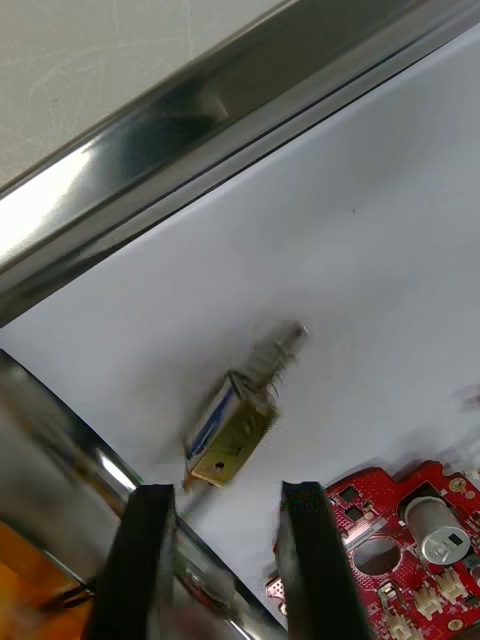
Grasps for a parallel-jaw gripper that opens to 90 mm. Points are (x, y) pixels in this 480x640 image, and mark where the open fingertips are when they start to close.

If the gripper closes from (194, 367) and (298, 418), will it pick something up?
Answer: Yes

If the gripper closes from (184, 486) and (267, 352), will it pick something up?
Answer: Yes

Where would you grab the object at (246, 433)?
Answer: [[173, 394], [268, 453]]

